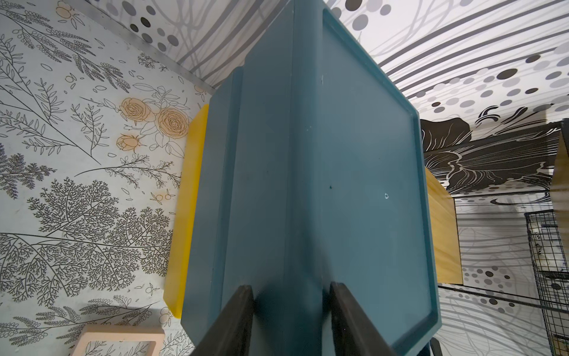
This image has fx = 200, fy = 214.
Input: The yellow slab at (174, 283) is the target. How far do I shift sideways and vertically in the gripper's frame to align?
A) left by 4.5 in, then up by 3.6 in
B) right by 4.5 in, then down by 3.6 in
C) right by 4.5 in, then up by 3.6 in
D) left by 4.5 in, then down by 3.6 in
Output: D
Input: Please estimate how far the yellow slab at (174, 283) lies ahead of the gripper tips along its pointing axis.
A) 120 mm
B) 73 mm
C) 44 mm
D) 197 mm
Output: B
